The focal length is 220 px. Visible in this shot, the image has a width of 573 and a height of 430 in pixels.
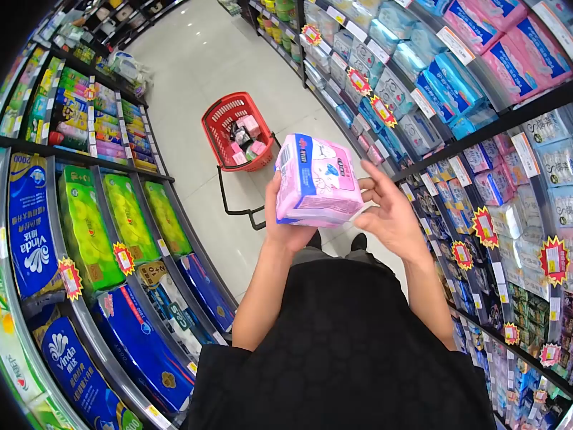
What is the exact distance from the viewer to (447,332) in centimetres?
26.0

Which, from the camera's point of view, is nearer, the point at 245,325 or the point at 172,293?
the point at 245,325

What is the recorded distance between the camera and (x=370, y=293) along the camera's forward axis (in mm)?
360

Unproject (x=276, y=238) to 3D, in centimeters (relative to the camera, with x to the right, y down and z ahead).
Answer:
(-1.5, 3.6, 33.9)

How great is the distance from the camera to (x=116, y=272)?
69.1 cm

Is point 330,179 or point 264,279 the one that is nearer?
point 330,179

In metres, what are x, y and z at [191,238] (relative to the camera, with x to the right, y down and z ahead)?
(-0.659, 0.152, 1.429)

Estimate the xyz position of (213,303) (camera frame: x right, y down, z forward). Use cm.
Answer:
(-44.2, 51.0, 117.2)

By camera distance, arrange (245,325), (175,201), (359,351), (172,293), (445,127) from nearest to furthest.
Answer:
1. (359,351)
2. (245,325)
3. (445,127)
4. (172,293)
5. (175,201)

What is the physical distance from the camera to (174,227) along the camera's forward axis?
129.7 centimetres

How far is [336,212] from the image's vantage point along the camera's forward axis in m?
0.282

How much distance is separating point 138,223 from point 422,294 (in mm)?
1243

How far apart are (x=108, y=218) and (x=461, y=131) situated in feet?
4.430

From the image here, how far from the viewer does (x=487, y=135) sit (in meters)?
0.321

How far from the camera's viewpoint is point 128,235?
88.4cm

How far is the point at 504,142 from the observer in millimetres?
377

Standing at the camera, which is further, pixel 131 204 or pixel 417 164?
pixel 131 204

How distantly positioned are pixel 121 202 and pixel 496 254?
1631 millimetres

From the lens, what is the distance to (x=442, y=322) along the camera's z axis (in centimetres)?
26.5

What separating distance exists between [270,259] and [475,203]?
0.621m

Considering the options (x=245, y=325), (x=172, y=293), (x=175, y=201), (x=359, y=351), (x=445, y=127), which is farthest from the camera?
(x=175, y=201)

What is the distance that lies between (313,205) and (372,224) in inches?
2.88

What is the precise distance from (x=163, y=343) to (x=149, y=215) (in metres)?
0.730
